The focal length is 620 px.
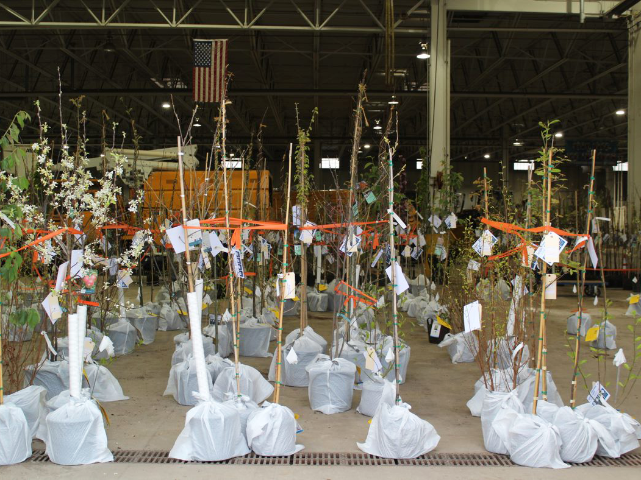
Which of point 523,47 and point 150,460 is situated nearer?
point 150,460

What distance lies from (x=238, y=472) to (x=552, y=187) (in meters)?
2.51

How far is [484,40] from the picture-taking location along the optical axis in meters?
14.8

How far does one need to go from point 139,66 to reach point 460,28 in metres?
7.52

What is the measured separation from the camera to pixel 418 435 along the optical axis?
3.06 meters

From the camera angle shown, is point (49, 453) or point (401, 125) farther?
point (401, 125)

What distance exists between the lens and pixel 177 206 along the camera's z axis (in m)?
8.45

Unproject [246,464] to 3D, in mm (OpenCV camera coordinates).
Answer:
(-351, 1070, 2971)

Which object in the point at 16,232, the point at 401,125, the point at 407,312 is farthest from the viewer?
the point at 401,125

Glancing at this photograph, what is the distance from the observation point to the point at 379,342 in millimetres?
4842

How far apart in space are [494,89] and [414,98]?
96.1 inches

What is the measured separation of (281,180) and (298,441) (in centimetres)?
858

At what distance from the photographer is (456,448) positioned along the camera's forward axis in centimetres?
323

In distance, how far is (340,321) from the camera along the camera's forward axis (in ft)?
16.2

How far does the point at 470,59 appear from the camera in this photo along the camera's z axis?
16659 mm

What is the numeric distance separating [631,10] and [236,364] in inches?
452

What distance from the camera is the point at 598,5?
36.2 feet

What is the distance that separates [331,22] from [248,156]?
827 centimetres

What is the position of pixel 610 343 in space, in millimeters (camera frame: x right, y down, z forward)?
(2742, 982, 5936)

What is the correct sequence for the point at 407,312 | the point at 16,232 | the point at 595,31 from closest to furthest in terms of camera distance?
1. the point at 16,232
2. the point at 407,312
3. the point at 595,31

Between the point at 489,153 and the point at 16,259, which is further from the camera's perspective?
the point at 489,153

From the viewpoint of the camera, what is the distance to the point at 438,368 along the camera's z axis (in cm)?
522

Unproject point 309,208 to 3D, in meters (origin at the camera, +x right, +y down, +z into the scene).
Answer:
(-0.20, -0.58, 11.33)
